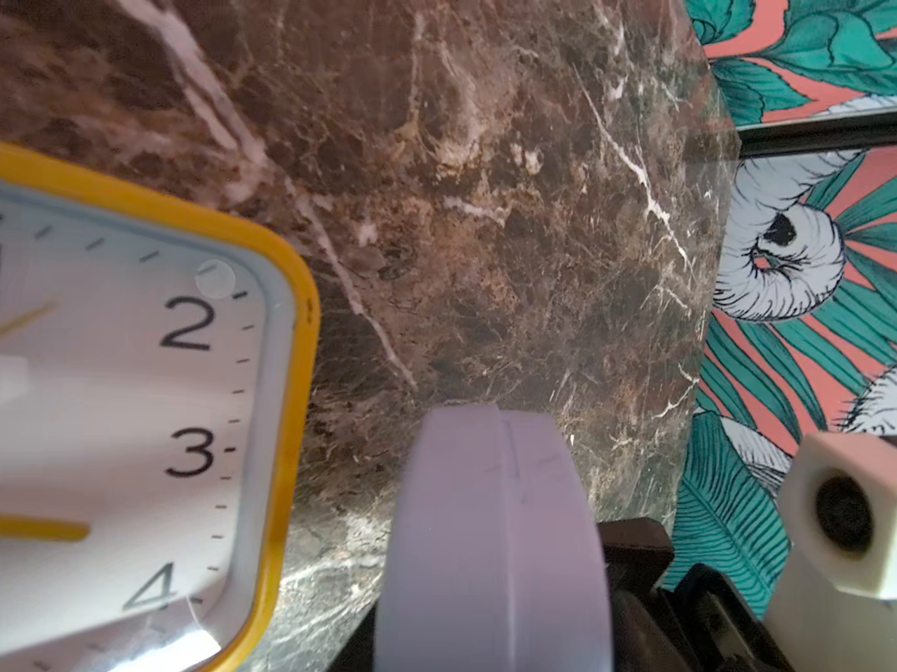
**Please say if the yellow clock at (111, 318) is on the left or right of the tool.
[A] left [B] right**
[A]

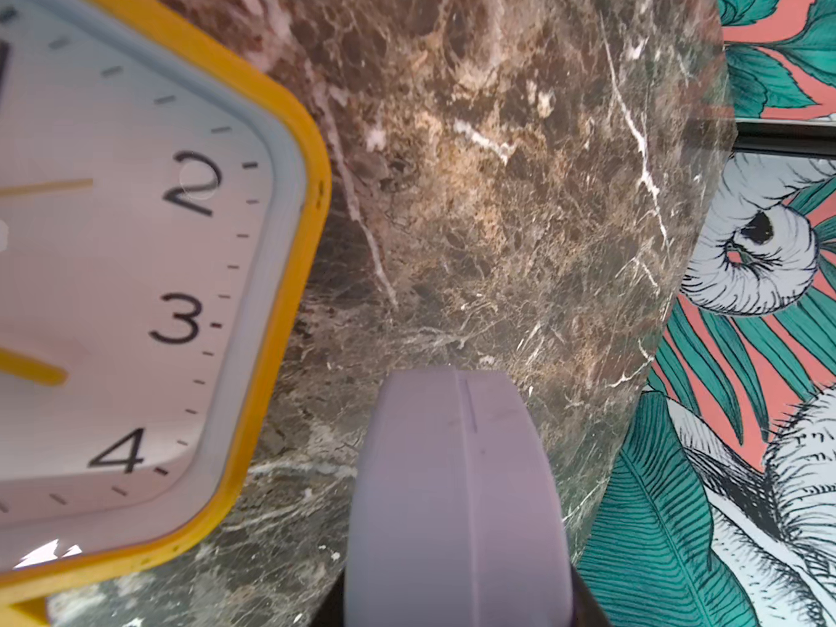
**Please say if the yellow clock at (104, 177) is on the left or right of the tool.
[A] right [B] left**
[B]

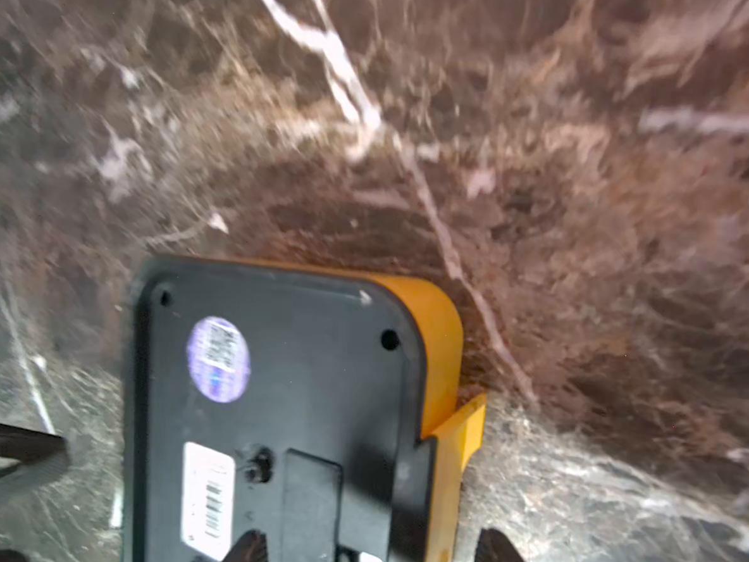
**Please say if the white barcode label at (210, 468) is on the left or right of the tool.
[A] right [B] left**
[B]

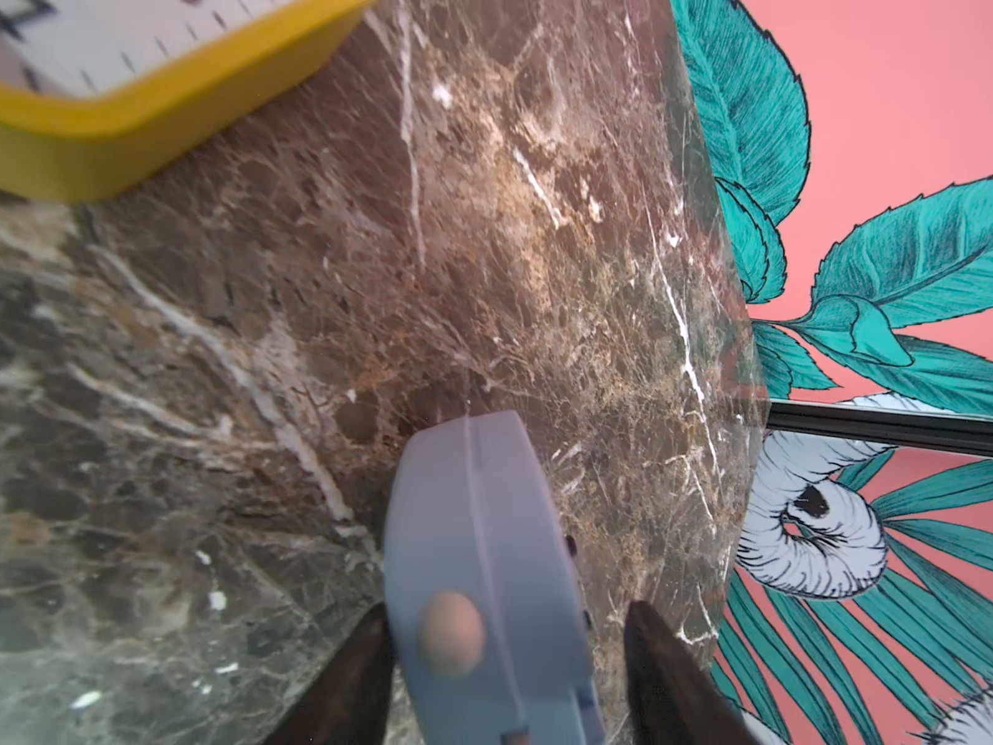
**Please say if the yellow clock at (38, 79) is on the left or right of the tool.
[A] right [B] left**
[B]

